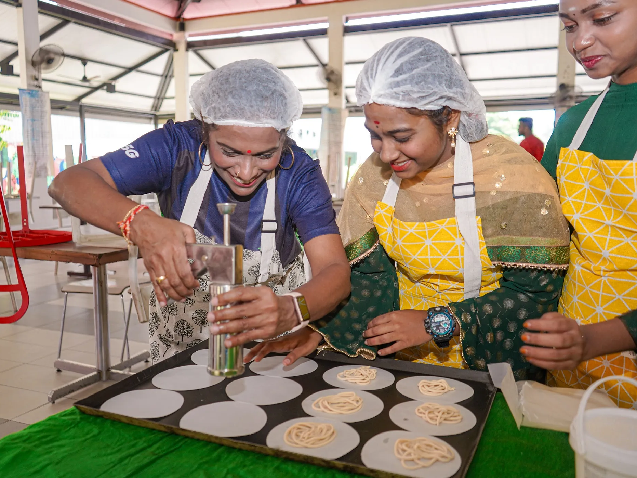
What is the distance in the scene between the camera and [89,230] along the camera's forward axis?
203 inches

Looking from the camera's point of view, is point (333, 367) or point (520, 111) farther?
point (520, 111)

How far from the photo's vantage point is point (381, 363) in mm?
1476

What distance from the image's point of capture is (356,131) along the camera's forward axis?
10.4 metres

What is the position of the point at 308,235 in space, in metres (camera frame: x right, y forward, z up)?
(-0.03, 1.62, 0.01)

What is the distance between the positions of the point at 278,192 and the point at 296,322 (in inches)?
20.4

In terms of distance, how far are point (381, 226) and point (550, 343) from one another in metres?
0.71

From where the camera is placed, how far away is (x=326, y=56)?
10024mm

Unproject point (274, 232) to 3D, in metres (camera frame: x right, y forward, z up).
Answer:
(-0.15, 1.71, 0.02)

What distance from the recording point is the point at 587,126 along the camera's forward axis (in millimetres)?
1538

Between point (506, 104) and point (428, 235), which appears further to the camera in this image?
point (506, 104)

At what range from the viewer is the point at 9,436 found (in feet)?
3.32

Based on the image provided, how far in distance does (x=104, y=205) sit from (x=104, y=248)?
182cm

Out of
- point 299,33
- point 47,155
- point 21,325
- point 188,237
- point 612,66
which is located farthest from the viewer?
point 299,33

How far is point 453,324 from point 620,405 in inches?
18.9

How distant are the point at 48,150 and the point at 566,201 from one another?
800 centimetres

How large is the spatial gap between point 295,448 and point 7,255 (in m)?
2.70

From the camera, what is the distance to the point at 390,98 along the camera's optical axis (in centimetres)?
144

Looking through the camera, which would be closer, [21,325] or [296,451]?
[296,451]

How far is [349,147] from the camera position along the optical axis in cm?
1015

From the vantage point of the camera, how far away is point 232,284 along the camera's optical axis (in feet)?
3.22

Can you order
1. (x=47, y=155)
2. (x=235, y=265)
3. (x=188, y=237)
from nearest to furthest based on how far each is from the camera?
(x=235, y=265) → (x=188, y=237) → (x=47, y=155)

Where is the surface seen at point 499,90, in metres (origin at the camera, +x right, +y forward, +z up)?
(3.44, 9.71, 2.82)
